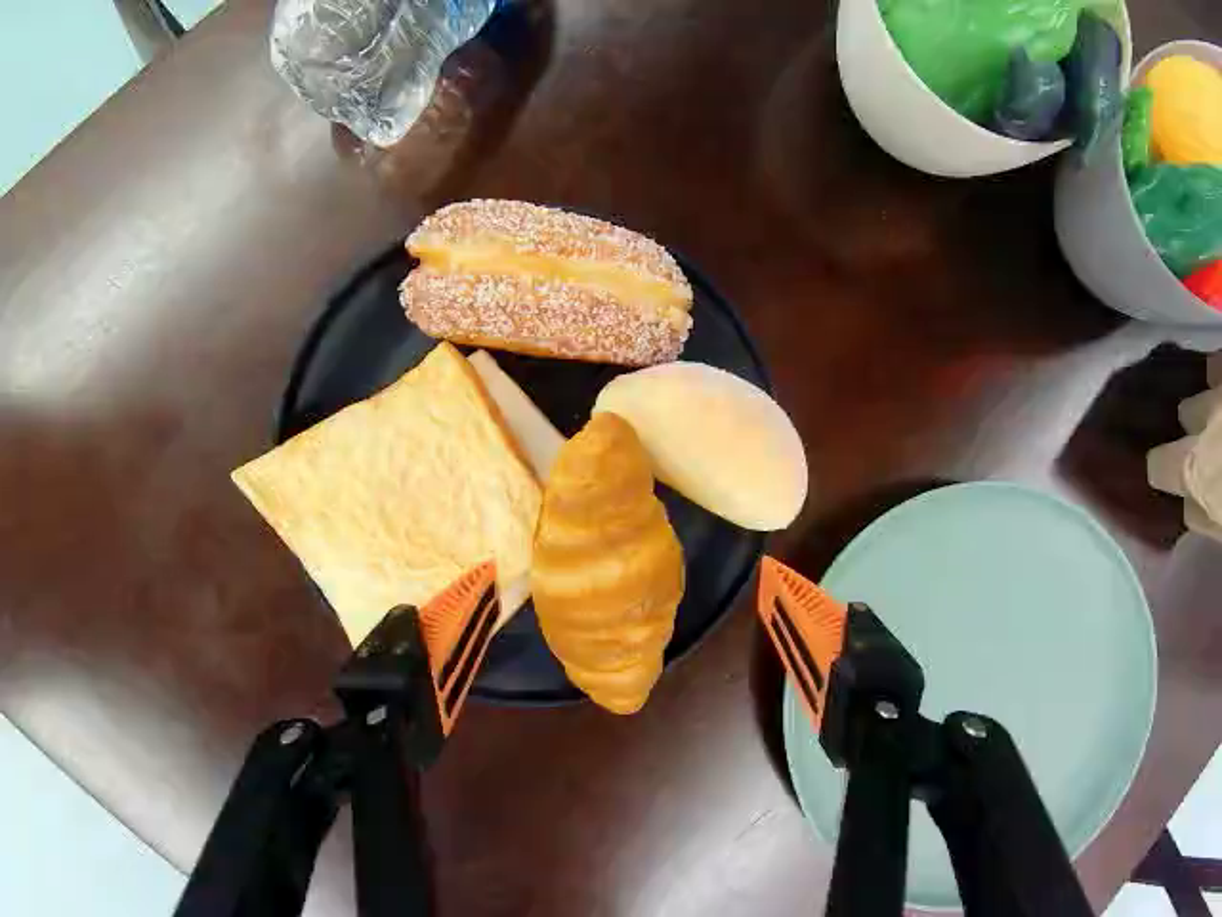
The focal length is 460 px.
real length of the smooth roll:
10.8cm
the white bowl located at (883, 98) depth estimate:
23.8cm
estimated width of the smooth roll:
5.9cm
nearest pick (the gray bowl located at (1098, 251), the sugared bun):
the sugared bun
the sugared bun real-world length:
12.8cm
camera range to the smooth roll:
20.6cm
